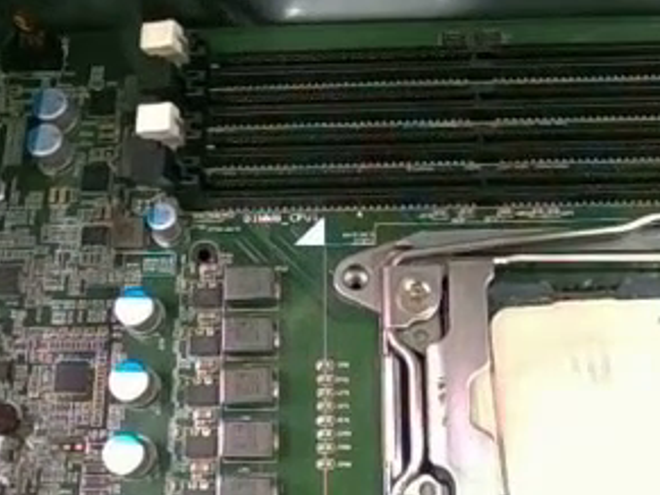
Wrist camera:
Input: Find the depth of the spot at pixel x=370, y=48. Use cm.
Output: 20.2 centimeters or so.
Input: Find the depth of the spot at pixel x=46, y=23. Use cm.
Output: 20.8 centimeters or so.
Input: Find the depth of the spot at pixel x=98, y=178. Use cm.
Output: 19.8 centimeters or so.
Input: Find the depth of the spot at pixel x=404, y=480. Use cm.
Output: 17.1 centimeters or so.
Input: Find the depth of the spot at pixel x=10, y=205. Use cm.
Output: 19.8 centimeters or so.
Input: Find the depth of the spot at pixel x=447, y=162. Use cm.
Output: 19.5 centimeters or so.
